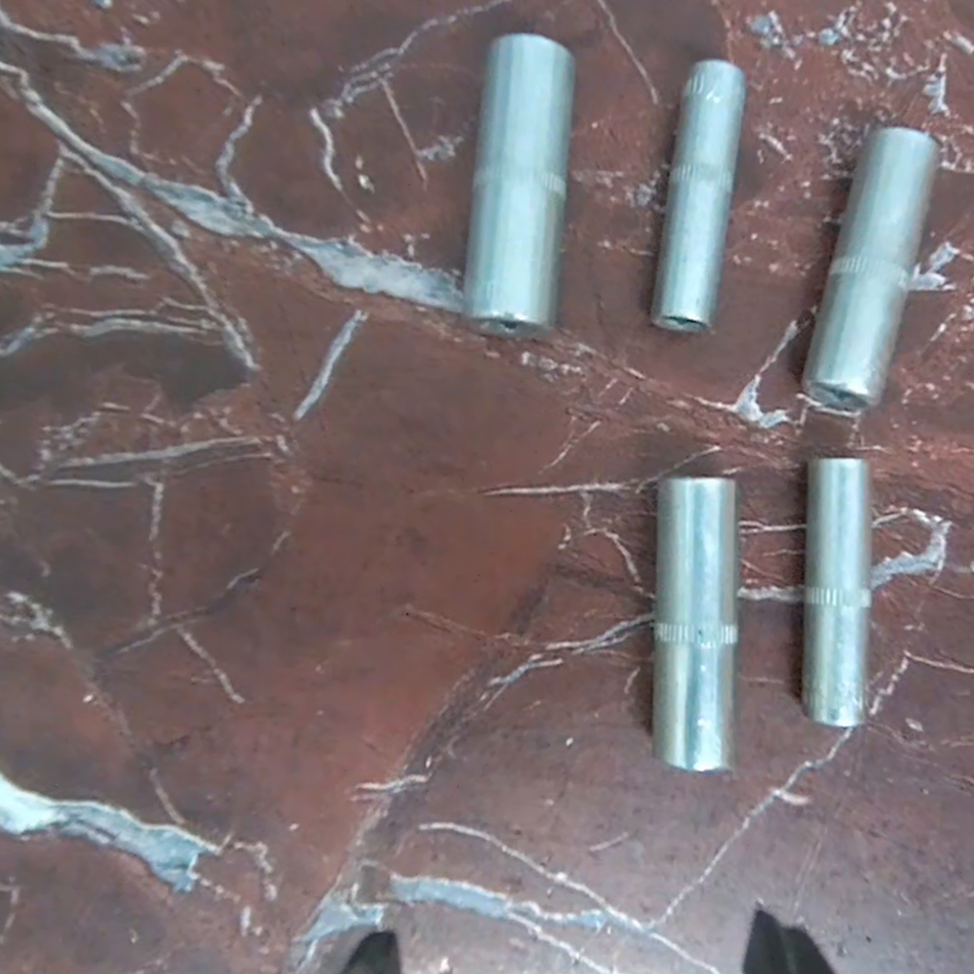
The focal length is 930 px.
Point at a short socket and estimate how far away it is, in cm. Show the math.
Pixel: (514, 255)
Opposite edges: (506, 335), (532, 35)
Span in the image = √((532 - 506)² + (335 - 35)²) = 301 px
Physical span ≈ 5.0 cm
Distance = focal length × physical span / span in the image = 930 × 5.0 / 301 = 15.4 cm
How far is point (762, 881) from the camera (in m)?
0.173
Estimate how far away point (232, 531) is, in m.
0.166
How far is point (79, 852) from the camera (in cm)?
16.0
